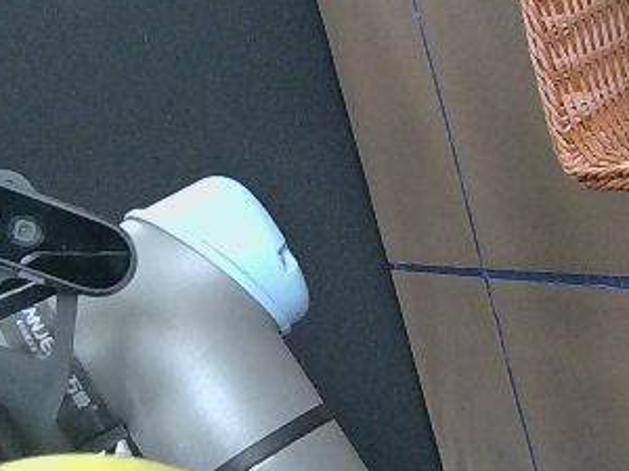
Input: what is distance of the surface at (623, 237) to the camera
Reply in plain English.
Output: The estimated depth of the surface at (623, 237) from the camera is 688 mm.
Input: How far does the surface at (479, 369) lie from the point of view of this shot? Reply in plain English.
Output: In this image, the depth of the surface at (479, 369) is roughly 1098 mm.
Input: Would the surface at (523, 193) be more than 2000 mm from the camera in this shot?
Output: no
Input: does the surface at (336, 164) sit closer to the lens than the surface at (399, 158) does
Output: no
